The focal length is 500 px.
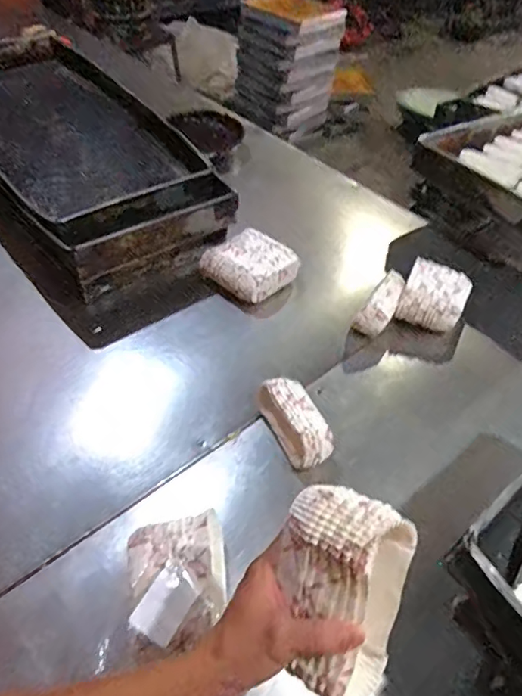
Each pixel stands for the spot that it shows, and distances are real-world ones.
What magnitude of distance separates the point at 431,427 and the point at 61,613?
1.947ft

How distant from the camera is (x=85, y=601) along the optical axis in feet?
2.07

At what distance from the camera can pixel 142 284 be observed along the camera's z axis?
109.0cm

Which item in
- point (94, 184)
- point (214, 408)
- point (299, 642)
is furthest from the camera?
point (94, 184)

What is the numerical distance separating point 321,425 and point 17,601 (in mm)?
457

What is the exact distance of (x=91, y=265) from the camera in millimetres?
955

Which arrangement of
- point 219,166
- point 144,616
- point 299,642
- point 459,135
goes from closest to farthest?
point 299,642
point 144,616
point 459,135
point 219,166

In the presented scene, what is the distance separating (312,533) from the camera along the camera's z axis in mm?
370

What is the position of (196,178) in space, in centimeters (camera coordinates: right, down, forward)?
(-13.4, -35.0, 103.8)

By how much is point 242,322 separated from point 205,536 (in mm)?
474

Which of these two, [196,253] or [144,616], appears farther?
[196,253]

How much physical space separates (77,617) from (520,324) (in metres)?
1.00

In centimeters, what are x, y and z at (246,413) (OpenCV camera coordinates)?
(-2.4, 10.8, 83.1)

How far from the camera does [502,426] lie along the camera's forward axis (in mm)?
797

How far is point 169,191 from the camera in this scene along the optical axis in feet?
3.34

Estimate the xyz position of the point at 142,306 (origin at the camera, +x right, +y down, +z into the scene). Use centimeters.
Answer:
(-26.5, -9.4, 112.0)

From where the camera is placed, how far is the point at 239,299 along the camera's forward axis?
100.5cm

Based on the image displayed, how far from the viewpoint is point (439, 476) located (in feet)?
2.43

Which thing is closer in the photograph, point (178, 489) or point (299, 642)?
point (299, 642)

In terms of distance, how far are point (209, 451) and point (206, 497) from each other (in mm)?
77

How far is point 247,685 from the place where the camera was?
37.2 cm

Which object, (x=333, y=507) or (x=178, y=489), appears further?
(x=178, y=489)

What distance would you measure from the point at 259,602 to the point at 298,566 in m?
0.04
